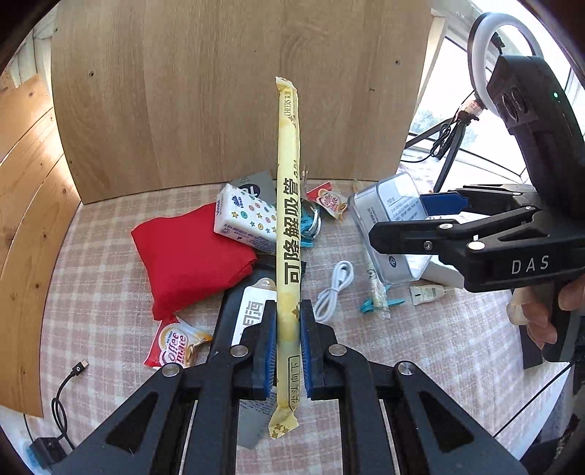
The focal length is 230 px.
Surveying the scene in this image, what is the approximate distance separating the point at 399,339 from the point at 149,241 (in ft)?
0.922

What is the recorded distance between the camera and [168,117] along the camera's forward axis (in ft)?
0.706

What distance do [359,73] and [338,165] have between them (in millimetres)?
143

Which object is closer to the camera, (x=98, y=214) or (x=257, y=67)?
(x=257, y=67)

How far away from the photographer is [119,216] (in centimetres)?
25.5

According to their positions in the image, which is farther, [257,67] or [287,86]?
[257,67]

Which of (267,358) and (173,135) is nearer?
(267,358)

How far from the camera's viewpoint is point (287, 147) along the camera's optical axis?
0.131 meters

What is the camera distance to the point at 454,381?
7.12 inches

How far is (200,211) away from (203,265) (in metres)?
0.068

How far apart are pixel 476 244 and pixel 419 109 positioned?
19.86 inches

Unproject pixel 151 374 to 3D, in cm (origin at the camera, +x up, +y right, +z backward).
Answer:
(-12.4, -13.4, -16.3)

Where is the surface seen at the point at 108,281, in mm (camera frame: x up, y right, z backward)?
(-41, -218, -205)

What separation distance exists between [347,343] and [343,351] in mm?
146

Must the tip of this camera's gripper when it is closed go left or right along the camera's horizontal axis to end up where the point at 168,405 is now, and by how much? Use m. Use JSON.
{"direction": "left", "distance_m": 0.036}

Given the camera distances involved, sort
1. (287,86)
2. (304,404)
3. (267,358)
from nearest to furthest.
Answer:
1. (267,358)
2. (287,86)
3. (304,404)

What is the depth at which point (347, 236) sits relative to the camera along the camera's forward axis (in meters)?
0.275

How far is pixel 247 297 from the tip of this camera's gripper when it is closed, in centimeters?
8.8

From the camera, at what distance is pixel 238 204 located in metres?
0.210

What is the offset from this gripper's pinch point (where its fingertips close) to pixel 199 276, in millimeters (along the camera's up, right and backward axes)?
(10, -80, -57)

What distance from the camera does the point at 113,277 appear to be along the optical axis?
0.208 metres

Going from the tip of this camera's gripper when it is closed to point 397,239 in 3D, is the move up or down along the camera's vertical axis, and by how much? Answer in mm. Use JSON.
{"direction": "up", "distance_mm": 39}

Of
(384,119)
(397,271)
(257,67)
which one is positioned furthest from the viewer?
(384,119)

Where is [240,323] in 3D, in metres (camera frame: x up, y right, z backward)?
(-0.069, -0.045, -0.194)

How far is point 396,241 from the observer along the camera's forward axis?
0.371ft

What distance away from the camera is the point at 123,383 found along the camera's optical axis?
15.0 centimetres

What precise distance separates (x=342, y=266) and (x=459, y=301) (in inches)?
7.25
